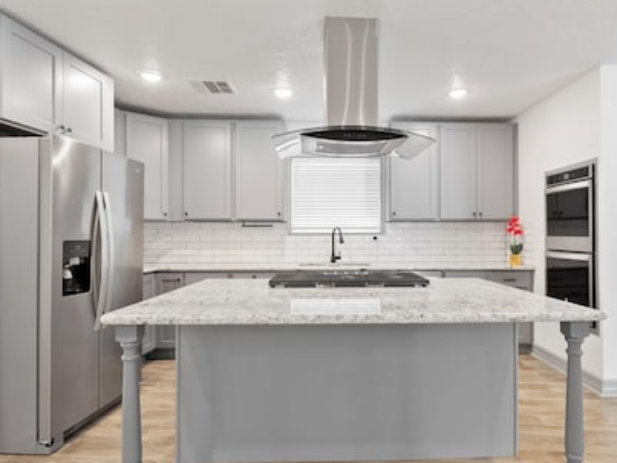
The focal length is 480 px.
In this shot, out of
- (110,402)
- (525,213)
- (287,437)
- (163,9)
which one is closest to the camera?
(287,437)

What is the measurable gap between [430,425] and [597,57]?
2.87 m

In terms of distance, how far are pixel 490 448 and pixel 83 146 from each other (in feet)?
9.48

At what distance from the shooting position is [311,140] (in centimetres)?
288

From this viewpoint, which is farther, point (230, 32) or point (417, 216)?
point (417, 216)

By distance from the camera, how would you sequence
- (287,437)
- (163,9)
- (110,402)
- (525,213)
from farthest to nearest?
(525,213) → (110,402) → (163,9) → (287,437)

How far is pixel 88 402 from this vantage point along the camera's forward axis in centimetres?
311

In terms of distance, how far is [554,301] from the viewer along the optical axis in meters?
2.07

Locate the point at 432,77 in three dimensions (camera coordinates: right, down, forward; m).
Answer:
(1.02, -1.25, 3.83)

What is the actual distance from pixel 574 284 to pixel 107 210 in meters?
3.61

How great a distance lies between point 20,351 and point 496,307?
255 centimetres

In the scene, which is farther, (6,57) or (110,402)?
(110,402)

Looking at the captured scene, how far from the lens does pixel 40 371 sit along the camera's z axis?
2.78 metres

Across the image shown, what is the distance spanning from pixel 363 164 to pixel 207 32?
8.80 feet

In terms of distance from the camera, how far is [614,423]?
2.89m

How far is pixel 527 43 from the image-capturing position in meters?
3.13

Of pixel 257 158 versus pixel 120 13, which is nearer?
pixel 120 13

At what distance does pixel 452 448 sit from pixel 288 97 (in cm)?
327

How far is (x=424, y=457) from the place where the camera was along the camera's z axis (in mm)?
2268

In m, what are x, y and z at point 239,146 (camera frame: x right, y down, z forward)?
(-0.71, -0.90, 5.14)

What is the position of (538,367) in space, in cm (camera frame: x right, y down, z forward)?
(212, 125, 423)

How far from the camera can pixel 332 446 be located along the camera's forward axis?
2.28 metres

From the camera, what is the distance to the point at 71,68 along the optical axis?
3450 mm
